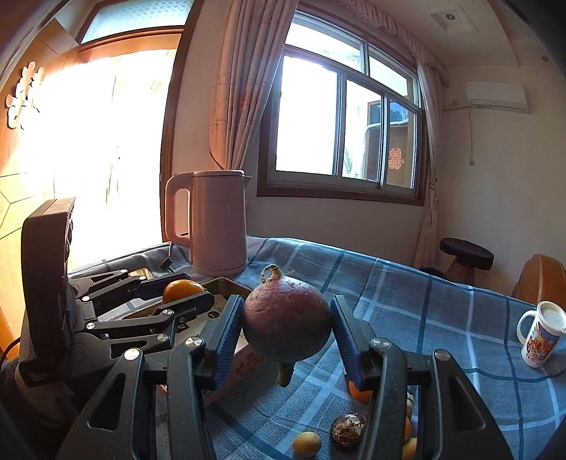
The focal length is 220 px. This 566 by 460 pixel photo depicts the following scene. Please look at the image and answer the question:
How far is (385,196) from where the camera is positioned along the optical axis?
1.713 meters

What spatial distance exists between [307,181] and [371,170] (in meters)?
0.710

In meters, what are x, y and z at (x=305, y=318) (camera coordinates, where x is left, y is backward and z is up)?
(-0.009, -0.094, -0.034)

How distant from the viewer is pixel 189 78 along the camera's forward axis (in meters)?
0.825

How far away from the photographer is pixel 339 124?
138.5cm

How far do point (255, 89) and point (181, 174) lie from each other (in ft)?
2.664

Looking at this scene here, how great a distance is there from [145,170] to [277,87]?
90.4cm

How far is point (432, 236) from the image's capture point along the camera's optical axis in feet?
6.516

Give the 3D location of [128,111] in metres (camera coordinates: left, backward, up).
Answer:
(0.856, -0.781, 0.718)

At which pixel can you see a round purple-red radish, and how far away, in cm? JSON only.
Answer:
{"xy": [287, 318], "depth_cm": 9.3}

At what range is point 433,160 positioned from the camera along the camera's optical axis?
1772 mm

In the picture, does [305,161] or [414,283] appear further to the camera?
[305,161]

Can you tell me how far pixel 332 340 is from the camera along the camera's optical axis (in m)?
0.292

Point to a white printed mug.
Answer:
(539, 336)

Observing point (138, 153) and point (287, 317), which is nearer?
point (287, 317)

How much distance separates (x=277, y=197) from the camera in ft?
4.231

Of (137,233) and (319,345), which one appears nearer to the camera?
(319,345)

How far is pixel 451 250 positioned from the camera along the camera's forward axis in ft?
5.017

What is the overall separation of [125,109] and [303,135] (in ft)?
3.763
